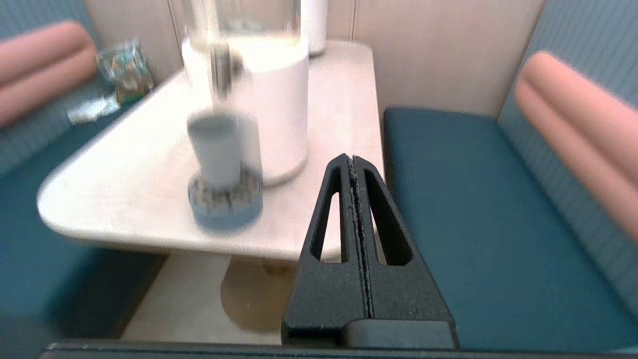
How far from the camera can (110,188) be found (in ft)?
1.956

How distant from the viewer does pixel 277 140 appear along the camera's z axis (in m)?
0.556

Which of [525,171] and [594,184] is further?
[525,171]

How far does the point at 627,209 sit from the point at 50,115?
1.917 metres

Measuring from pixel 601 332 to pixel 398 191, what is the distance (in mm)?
618

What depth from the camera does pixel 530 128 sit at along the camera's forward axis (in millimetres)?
1238

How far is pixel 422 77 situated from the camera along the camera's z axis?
4.683ft

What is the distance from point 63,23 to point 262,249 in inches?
56.61

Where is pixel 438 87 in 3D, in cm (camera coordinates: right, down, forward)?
(53.7, -42.7, 144.9)

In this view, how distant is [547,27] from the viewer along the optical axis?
1.136 m

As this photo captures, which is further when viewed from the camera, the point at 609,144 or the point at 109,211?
the point at 609,144

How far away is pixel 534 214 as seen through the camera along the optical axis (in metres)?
0.996

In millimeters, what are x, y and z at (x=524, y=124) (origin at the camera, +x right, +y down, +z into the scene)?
(826, -230, 1281)

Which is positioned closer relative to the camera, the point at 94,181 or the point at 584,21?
the point at 94,181

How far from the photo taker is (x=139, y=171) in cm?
63.9

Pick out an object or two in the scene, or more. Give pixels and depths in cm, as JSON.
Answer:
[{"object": "cup", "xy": [216, 146], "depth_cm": 46.8}]

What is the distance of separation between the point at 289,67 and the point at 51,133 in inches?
50.39

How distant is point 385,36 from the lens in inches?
52.59
